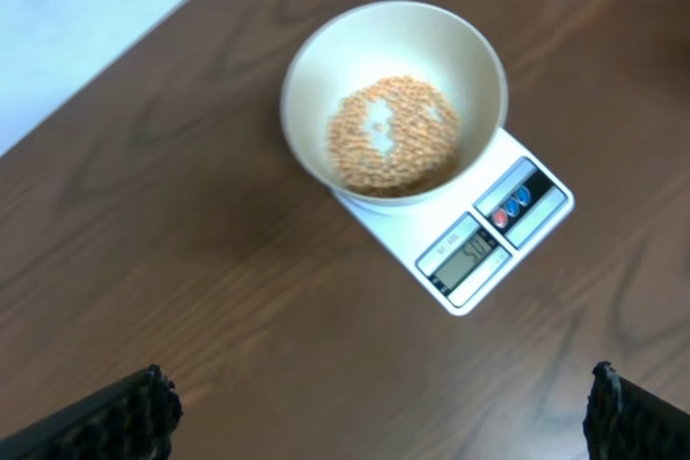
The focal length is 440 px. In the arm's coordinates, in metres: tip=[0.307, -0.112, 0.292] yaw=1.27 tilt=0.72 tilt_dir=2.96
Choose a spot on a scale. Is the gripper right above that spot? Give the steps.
Scale: pixel (460, 238)
Where the gripper would land: (417, 372)
Error right in the image ≈ 0.039 m
Error up in the image ≈ 0.113 m
Image right, in the arm's axes = (cos(yaw), sin(yaw)) = (cos(1.27), sin(1.27)) = (0.296, 0.955)
Image up, in the arm's axes = (-sin(yaw), cos(yaw)) = (-0.955, 0.296)
Move = error right · image right + error up · image up = 0.039 · (0.296, 0.955) + 0.113 · (-0.955, 0.296) = (-0.096, 0.071) m
New position = tip + move = (0.307, -0.112) + (-0.096, 0.071) = (0.211, -0.041) m
Distance to move = √((-0.096)² + 0.071²) = 0.119 m
Lined up (within 0.02 m)? 0.119 ≥ 0.02, so no
